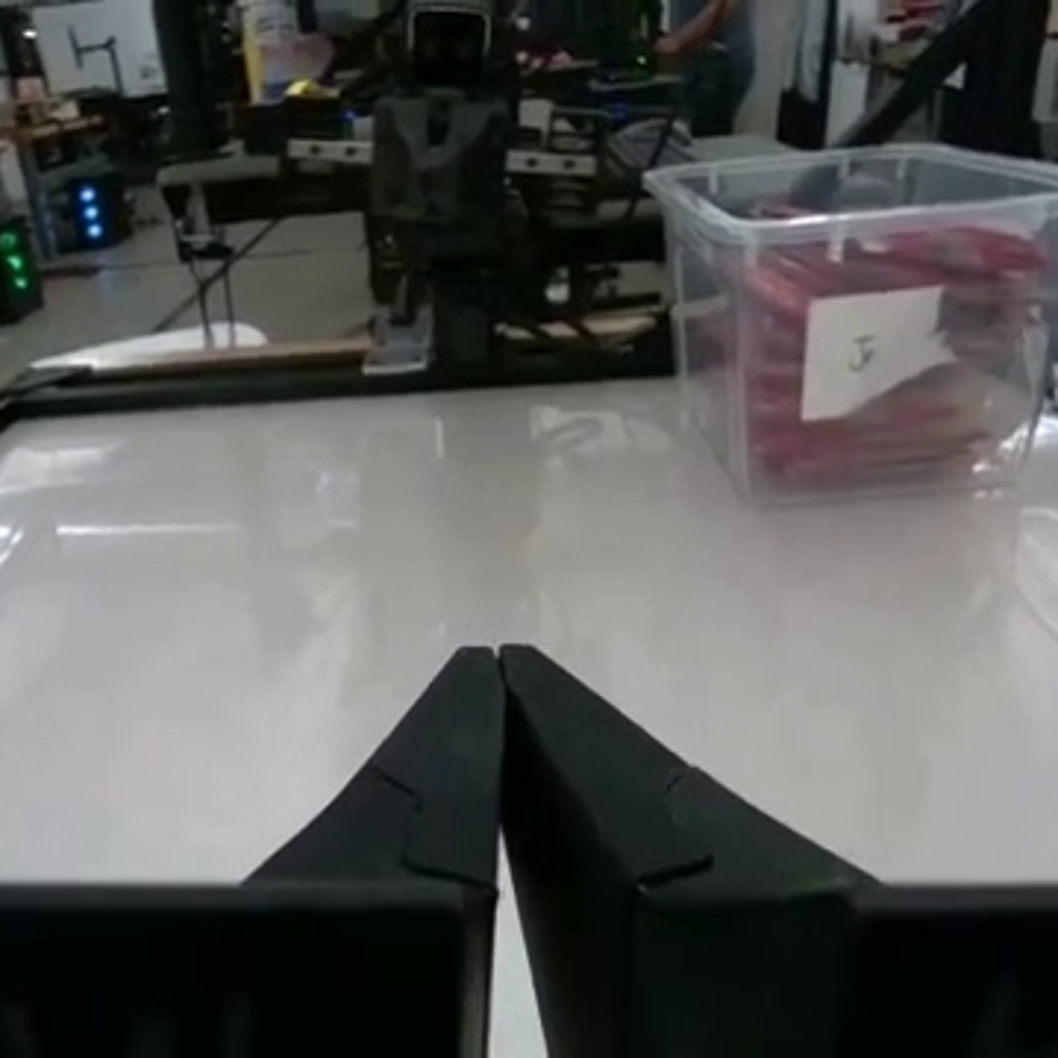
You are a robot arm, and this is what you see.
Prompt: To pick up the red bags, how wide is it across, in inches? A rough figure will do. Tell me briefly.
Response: Probably around 5 inches.

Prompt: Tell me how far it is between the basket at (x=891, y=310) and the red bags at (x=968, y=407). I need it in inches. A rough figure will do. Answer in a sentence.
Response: That's roughly 3 inches.

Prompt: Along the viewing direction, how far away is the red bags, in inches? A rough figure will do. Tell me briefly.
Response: 19 inches from the camera.

